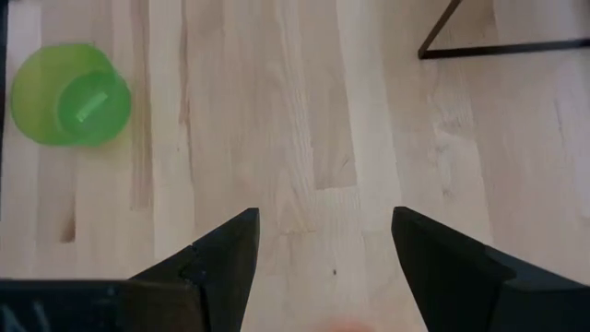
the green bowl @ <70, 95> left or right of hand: left
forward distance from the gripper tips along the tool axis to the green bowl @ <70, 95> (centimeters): 26.8
